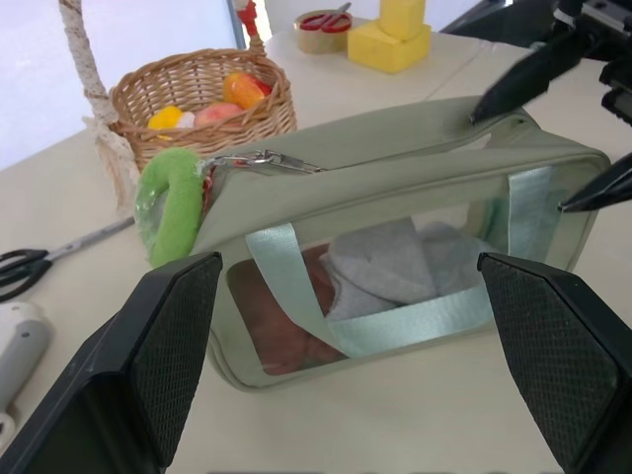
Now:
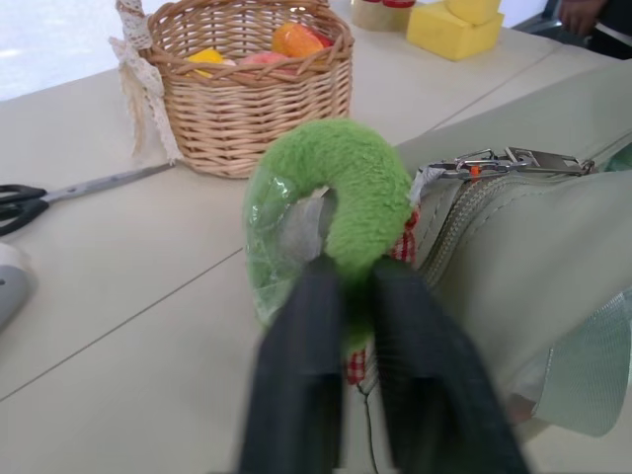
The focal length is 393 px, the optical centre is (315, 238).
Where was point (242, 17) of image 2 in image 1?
[194, 71]
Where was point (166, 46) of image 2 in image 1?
[132, 109]
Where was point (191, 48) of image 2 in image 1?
[153, 105]
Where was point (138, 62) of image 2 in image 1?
[109, 136]
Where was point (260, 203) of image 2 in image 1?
moved
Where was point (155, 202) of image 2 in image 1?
[142, 247]
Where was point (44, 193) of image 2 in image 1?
[47, 253]
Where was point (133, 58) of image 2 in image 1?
[105, 133]
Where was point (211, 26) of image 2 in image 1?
[168, 83]
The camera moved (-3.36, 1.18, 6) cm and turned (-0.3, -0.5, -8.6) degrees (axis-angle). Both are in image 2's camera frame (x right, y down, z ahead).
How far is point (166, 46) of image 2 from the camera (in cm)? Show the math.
In image 1: (132, 109)
Lens distortion: small
Without the rotation = (132, 109) rotated by (0.3, 0.5, 8.6) degrees = (157, 82)
Shift in y = 82 - 46 = 36 px
Pixels from centre = 82 - 238 = -156 px
Depth = (focal length × move down - pixels from centre × move ahead) / shift = (393 × 1.18 - (-156) × 6) / 36 = (463.74 - (-936)) / 36 = 1399.74 / 36 = 38.9 cm
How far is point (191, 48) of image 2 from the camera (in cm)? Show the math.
In image 1: (153, 105)
Lens distortion: small
Without the rotation = (153, 105) rotated by (0.3, 0.5, 8.6) degrees = (178, 81)
Shift in y = 81 - 48 = 33 px
Pixels from centre = 81 - 238 = -157 px
Depth = (focal length × move down - pixels from centre × move ahead) / shift = (393 × 1.18 - (-157) × 6) / 33 = (463.74 - (-942)) / 33 = 1405.74 / 33 = 42.6 cm
